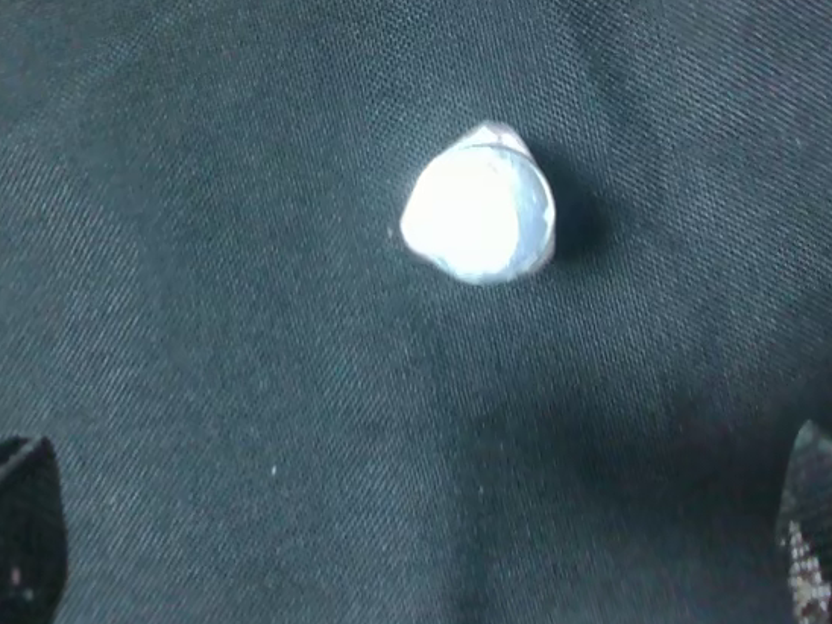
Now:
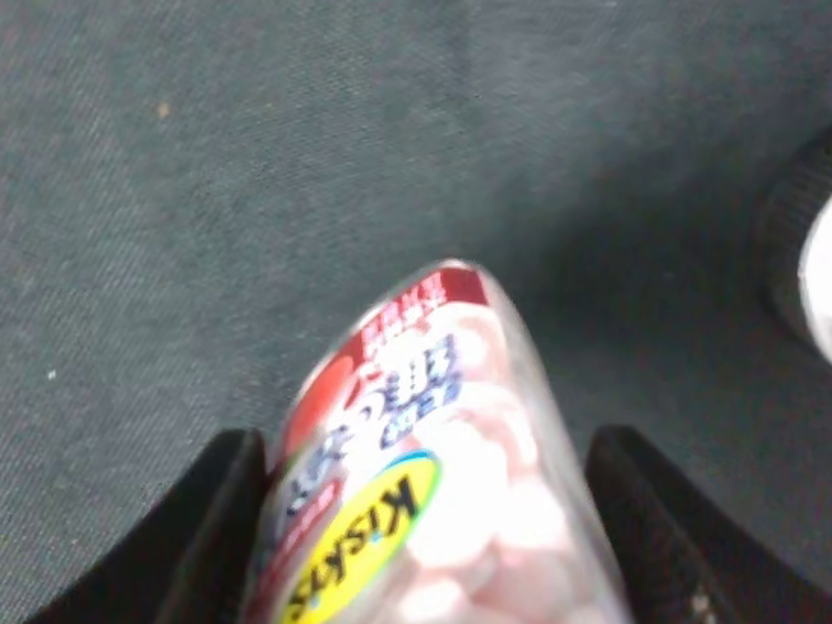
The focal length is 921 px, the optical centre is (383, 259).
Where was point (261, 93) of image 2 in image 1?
hidden
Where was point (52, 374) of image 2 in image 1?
[273, 470]
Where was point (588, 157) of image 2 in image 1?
[785, 283]
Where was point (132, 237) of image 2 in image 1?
[355, 344]
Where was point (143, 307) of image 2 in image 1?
[359, 410]
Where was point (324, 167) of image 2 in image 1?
[529, 286]
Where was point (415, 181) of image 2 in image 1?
[614, 301]
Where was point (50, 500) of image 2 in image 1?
[260, 595]
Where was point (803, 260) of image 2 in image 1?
out of view
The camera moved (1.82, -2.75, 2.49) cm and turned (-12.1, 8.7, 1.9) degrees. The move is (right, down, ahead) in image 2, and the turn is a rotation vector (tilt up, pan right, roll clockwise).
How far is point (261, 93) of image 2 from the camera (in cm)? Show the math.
Same point in image 1: hidden, so can't triangulate
Depth by eye ≈ 25.9 cm
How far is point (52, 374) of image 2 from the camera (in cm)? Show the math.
Same point in image 1: (273, 470)
Lens distortion: small
With the camera's turn undone = (273, 470) rotated by (12.1, -8.7, -1.9) degrees = (136, 281)
Disparity in y = 281 - 374 = -93 px
Pixels from centre = 281 - 259 = 22 px
Depth = (focal length × move down - pixels from centre × move ahead) / disparity = (921 × (-2.75) - 22 × 2.49) / (-93) = (-2532.75 - 54.78) / (-93) = -2587.53 / (-93) = 27.8 cm
